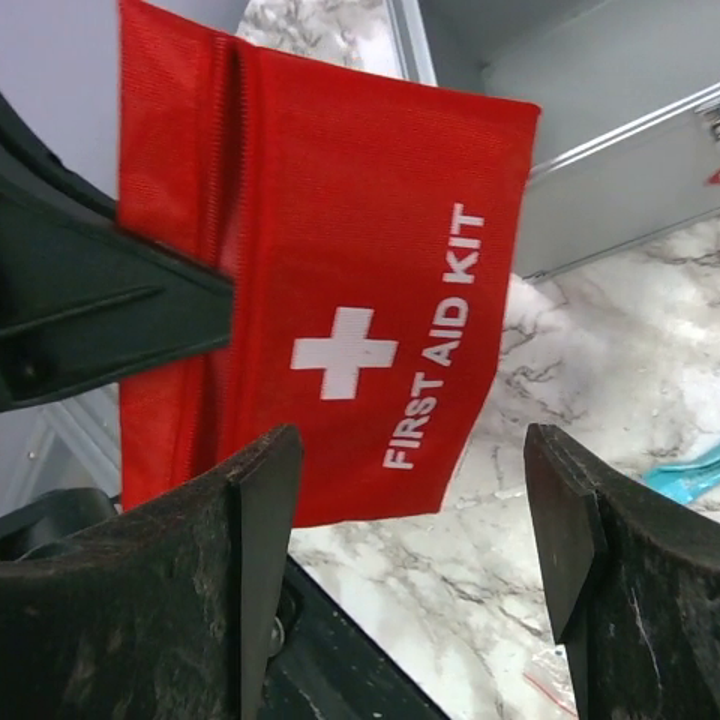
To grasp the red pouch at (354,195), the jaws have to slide left.
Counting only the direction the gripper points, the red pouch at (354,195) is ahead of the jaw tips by 6.0 centimetres.
